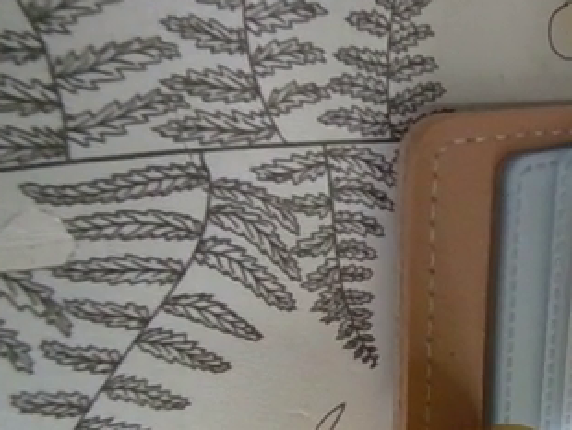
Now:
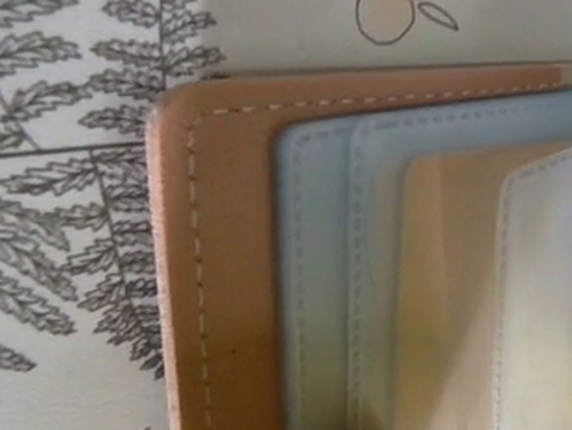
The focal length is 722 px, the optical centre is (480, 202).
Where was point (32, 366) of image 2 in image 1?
[260, 337]
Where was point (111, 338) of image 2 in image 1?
[323, 317]
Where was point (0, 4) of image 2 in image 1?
[269, 13]
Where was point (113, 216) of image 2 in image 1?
[335, 206]
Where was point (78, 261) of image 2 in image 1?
[304, 244]
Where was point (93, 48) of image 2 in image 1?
[335, 54]
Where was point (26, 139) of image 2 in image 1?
[276, 132]
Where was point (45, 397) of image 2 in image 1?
[267, 366]
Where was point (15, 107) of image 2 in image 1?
[271, 104]
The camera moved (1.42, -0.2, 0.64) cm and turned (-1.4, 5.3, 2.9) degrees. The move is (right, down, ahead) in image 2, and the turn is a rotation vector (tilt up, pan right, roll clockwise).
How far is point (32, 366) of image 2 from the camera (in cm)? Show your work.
Same point in image 1: (260, 337)
Lens distortion: too large to triangulate
Depth by eye ≈ 7.3 cm
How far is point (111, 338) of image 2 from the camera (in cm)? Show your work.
Same point in image 1: (323, 317)
Lens distortion: small
With the camera's turn undone = (323, 317) rotated by (1.4, -5.3, -2.9) degrees = (258, 311)
Parallax in x = 258 - 111 = 147 px
Pixels from centre = 258 - 480 = -222 px
Depth = (focal length × move right - pixels from centre × move ahead) / parallax = (722 × 1.42 - (-222) × 0.64) / 147 = (1025.24 - (-142.08)) / 147 = 1167.32 / 147 = 7.9 cm
